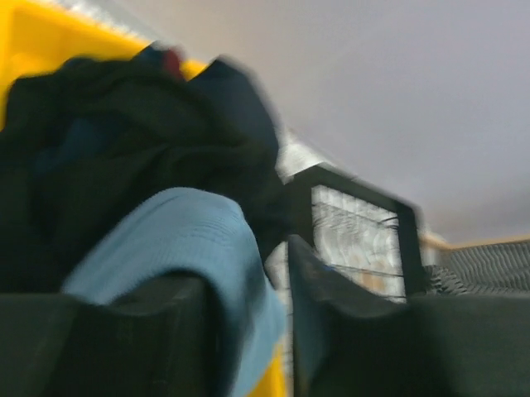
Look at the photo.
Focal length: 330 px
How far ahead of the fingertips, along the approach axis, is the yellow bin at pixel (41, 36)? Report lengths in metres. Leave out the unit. 0.21
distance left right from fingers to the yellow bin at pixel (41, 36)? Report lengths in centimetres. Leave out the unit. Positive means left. +19
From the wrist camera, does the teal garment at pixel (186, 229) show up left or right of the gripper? left
